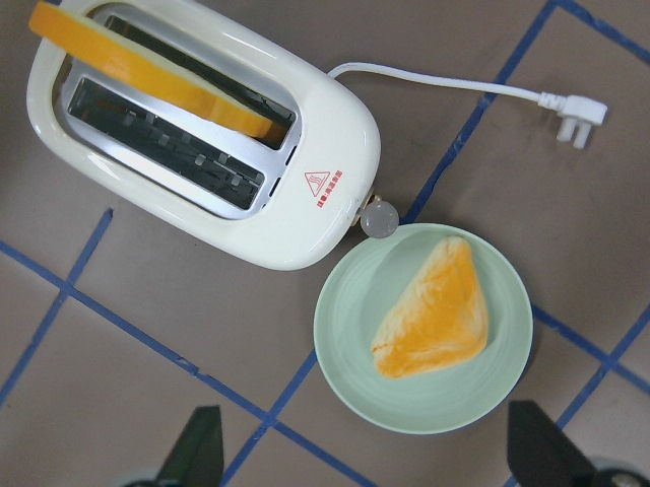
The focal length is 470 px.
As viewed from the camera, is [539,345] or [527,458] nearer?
[527,458]

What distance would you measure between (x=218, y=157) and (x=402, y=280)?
21.1 centimetres

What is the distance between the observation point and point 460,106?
0.42 m

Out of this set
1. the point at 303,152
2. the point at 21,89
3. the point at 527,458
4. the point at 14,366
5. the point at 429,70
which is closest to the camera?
the point at 527,458

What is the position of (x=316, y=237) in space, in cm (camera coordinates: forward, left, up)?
(29.3, 0.9, 0.2)

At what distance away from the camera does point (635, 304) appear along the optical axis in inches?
17.22

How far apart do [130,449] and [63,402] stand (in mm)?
86

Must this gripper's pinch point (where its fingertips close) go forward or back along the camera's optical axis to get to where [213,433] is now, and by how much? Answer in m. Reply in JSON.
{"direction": "back", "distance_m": 0.025}

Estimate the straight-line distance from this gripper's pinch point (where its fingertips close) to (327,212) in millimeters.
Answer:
152

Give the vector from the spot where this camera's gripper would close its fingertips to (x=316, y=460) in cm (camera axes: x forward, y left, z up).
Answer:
(31.7, 2.6, -16.4)

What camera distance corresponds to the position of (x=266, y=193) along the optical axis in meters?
0.29

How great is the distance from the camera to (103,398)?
483 mm

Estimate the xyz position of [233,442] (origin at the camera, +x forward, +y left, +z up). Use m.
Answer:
(0.480, 0.100, -0.207)

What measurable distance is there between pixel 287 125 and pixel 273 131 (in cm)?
1.2

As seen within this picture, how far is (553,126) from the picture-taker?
422mm

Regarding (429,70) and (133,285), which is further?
(133,285)

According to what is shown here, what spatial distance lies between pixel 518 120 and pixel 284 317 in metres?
0.28

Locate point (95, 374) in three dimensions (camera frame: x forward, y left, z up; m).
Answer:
(0.480, 0.241, -0.138)

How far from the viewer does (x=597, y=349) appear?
445 millimetres

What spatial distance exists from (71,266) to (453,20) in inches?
17.00

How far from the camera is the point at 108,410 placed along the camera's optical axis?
0.48m

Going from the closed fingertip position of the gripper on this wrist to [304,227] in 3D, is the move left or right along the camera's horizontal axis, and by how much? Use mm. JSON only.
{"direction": "left", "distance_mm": 27}

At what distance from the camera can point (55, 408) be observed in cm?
48.8

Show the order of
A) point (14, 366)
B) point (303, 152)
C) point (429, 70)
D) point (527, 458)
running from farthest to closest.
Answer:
point (14, 366) > point (429, 70) > point (303, 152) > point (527, 458)

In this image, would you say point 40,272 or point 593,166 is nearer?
point 593,166

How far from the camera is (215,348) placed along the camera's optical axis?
1.537 ft

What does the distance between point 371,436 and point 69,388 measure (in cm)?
31.4
